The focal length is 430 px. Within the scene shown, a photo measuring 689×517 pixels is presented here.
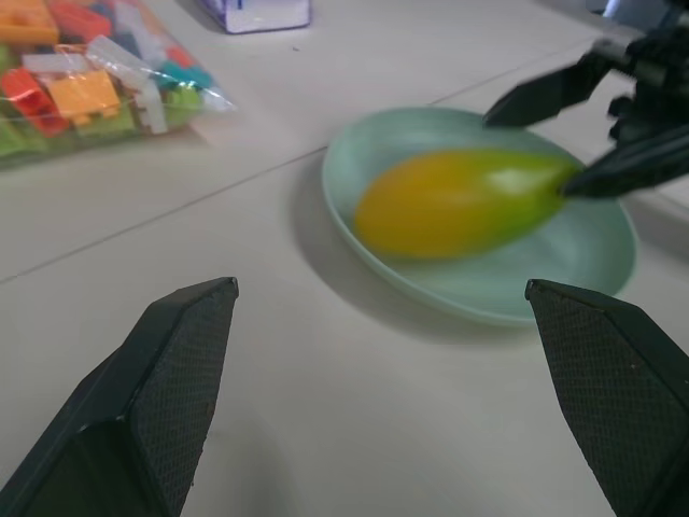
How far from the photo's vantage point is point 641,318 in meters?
0.07

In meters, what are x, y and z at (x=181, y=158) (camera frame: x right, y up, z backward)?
(-0.107, 0.066, -0.277)

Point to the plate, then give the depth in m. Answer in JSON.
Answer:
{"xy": [587, 259], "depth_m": 0.252}

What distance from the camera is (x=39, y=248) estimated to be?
214mm

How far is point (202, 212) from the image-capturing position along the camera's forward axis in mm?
248

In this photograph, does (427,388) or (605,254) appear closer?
(427,388)

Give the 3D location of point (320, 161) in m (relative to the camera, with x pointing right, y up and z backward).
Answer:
(-0.017, 0.068, -0.294)

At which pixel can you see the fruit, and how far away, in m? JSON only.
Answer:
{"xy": [458, 201], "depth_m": 0.201}

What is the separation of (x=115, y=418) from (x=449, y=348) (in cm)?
17.5

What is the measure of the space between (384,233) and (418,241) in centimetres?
1.7

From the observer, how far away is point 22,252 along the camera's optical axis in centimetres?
21.1

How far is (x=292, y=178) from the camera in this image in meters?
0.28

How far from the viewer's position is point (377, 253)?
236mm

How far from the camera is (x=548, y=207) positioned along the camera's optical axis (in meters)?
0.21

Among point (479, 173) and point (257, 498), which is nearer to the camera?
point (257, 498)

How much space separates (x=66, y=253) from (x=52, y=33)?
127 millimetres

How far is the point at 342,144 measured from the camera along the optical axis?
0.28m

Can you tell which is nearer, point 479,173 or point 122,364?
point 122,364

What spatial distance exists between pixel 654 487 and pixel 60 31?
0.32 meters
